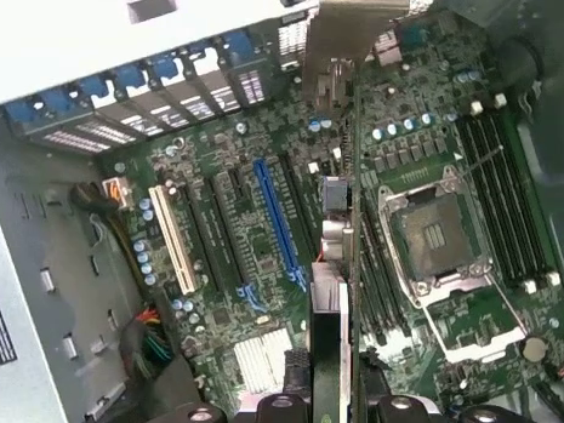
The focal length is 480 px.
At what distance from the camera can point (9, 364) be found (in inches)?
9.44

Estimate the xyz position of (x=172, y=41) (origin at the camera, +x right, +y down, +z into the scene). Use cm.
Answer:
(-5.2, -8.1, 23.2)

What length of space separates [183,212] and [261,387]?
0.151m

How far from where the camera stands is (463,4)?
0.312 meters

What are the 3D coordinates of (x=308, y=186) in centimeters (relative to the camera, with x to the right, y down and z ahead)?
(2.2, -2.0, 38.0)

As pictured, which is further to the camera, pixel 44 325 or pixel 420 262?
pixel 420 262

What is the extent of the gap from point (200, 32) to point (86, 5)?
0.733 feet

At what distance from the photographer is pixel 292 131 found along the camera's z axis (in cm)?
38.1

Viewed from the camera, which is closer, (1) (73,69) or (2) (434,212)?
(1) (73,69)

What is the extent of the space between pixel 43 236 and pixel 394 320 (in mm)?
258

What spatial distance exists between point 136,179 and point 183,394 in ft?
0.549

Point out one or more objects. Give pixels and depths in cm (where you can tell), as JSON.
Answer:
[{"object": "gpu", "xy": [336, 274]}, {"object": "motherboard", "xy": [227, 320], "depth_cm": 38.2}, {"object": "cpu socket", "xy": [440, 224], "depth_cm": 37.7}]

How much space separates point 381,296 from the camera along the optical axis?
1.242 ft

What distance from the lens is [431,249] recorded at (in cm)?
37.7

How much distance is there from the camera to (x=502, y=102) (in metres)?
0.359

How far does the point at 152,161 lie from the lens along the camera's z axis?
1.263 feet

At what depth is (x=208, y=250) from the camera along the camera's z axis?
14.97 inches

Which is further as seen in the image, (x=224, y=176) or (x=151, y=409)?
(x=224, y=176)
